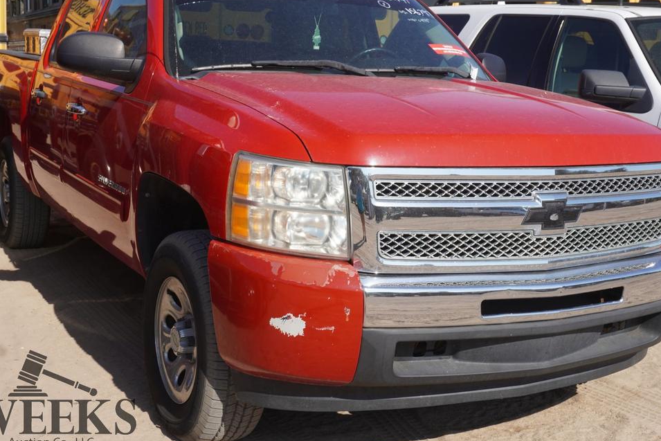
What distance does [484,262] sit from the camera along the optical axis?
3055 millimetres

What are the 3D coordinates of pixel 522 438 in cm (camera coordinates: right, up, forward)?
(77, -87, 367)

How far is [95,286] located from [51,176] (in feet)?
2.62

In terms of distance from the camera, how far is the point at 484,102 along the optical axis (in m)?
3.55

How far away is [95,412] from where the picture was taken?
3.79 metres

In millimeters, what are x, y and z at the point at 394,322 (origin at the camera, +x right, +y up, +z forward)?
(203, -323, 2904)

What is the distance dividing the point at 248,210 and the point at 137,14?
1827 mm

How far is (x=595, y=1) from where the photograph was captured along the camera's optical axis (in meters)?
12.7

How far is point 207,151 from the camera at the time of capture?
10.5 feet

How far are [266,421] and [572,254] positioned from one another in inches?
56.2

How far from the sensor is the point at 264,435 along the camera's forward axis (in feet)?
12.0

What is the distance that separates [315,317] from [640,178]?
55.6 inches

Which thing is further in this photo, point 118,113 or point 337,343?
point 118,113

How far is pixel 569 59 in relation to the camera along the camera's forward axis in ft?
19.9

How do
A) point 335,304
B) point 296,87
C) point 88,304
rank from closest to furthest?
point 335,304 → point 296,87 → point 88,304

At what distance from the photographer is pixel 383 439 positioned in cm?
364

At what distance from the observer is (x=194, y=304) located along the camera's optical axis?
3184mm

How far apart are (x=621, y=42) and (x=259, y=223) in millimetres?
3654

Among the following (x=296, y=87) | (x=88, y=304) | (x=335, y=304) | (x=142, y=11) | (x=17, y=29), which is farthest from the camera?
(x=17, y=29)

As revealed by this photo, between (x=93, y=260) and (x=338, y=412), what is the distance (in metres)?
2.85

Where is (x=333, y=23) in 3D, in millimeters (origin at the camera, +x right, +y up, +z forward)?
(17, 948, 4422)

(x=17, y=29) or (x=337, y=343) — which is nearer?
(x=337, y=343)
